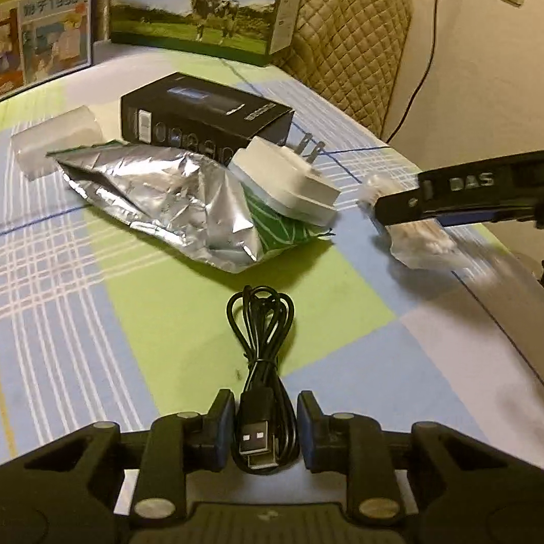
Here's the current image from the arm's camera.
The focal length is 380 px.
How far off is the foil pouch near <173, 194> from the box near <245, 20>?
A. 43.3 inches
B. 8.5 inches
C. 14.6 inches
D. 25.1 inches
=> C. 14.6 inches
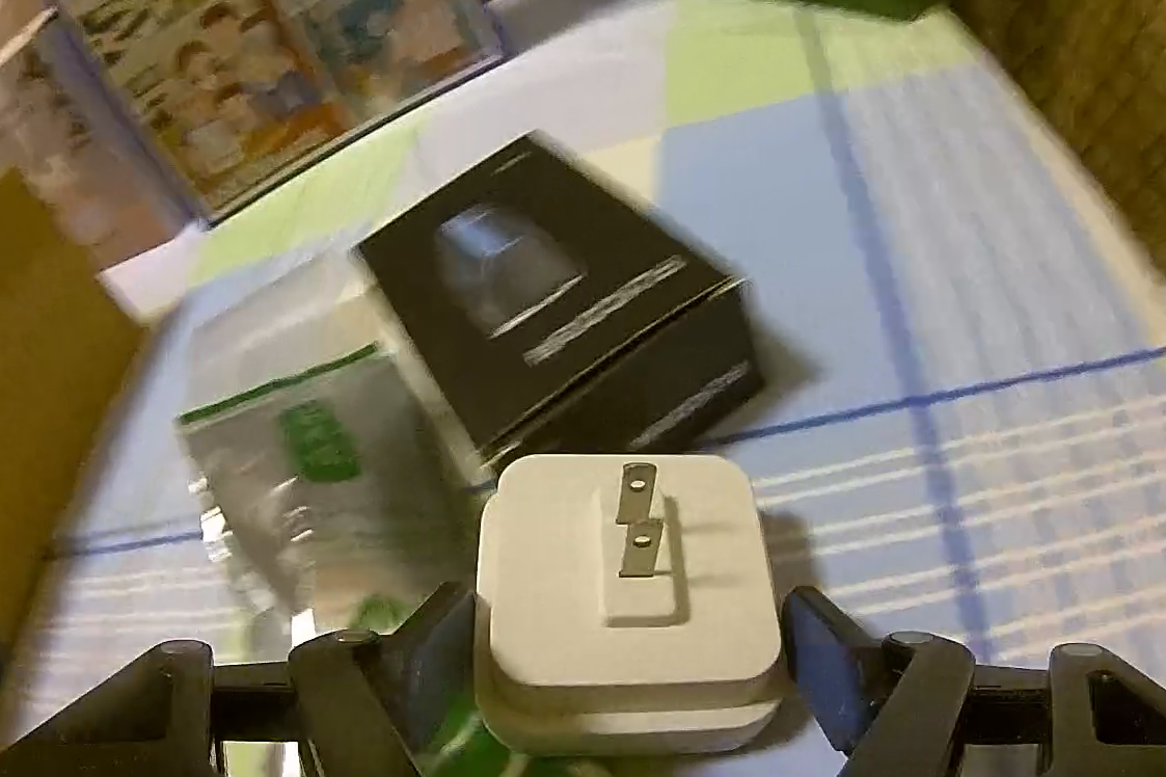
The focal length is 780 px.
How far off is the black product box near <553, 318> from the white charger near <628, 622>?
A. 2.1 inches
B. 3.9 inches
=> B. 3.9 inches
